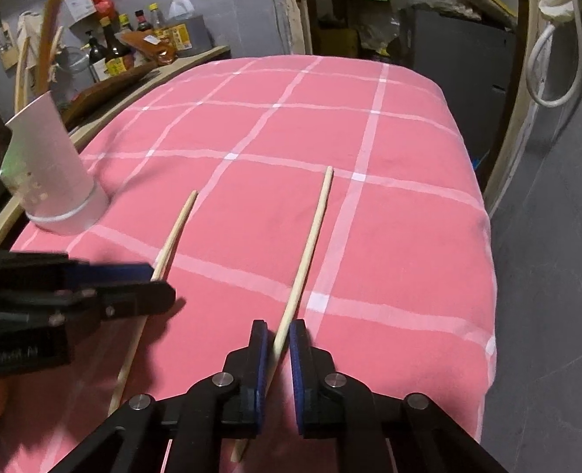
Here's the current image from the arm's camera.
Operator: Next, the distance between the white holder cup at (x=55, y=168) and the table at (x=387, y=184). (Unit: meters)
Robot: 0.262 m or so.
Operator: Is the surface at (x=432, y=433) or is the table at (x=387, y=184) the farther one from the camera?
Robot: That's the table at (x=387, y=184).
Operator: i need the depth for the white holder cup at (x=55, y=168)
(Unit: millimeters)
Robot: Approximately 153 mm.
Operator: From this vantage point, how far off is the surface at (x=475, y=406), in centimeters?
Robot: 8.4 cm or so.
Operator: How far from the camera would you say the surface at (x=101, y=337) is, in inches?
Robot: Maybe 4.8 in.
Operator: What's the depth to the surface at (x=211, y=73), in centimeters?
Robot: Depth: 38.2 cm.
